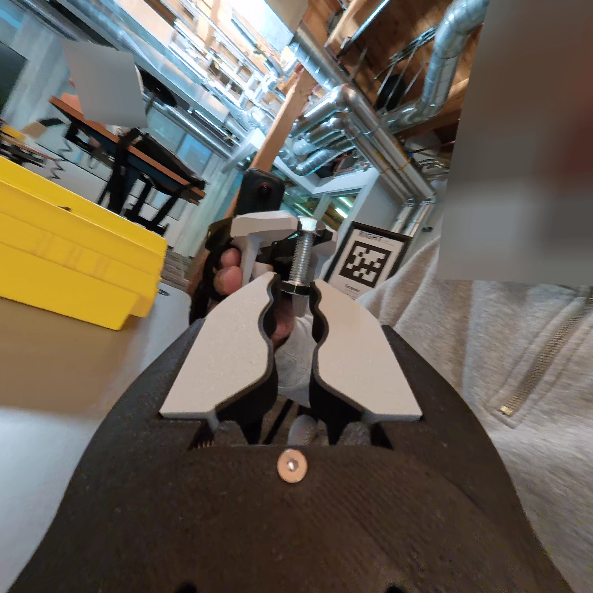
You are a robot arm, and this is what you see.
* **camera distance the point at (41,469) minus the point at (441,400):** 2.5 inches
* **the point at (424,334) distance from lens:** 11.3 inches
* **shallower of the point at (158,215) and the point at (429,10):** the point at (158,215)
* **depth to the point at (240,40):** 124.1 inches
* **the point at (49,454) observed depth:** 5.4 inches
